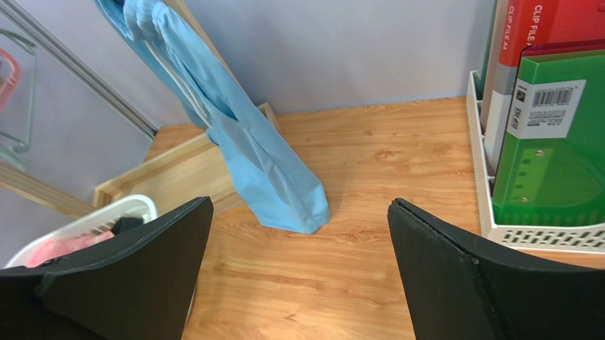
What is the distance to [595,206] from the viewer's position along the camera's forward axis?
1.242 ft

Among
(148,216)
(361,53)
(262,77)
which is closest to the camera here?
(148,216)

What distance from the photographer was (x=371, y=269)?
21.54 inches

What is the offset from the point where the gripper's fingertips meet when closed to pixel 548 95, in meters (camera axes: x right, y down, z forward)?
(0.255, -0.092, 0.158)

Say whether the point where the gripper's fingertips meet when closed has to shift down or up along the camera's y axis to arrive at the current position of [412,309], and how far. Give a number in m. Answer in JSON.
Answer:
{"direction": "down", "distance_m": 0.037}

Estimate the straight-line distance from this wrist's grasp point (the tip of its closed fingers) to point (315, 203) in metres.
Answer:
0.43

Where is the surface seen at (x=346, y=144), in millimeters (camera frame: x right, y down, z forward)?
(113, -58, 719)

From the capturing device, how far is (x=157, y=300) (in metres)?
0.10

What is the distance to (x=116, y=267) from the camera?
7.5cm

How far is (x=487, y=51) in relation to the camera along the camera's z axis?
49.1 centimetres

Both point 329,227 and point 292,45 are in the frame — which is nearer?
point 329,227

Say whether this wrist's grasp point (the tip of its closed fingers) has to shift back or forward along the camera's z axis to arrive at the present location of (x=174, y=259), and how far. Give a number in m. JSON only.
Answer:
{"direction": "back", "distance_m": 0.042}

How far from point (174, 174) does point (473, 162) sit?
75.0 centimetres

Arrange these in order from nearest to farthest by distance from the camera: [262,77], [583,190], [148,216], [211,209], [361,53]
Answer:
[211,209] < [583,190] < [148,216] < [361,53] < [262,77]

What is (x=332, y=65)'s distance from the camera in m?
0.69

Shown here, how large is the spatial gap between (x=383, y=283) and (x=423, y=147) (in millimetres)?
296

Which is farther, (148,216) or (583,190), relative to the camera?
(148,216)

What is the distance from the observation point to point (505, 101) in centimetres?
43.3

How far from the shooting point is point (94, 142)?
86.7 cm

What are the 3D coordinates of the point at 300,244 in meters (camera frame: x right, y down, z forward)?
(0.004, 0.155, 0.622)

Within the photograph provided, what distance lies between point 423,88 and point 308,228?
0.41 m

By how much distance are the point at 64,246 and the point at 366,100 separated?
72.0 centimetres

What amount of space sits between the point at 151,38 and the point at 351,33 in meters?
0.38

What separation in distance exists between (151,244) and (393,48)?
641 mm

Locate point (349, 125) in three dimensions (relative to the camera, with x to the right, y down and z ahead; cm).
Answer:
(12.4, -10.5, 74.5)

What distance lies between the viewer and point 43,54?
762 mm

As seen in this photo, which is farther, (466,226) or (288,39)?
(288,39)
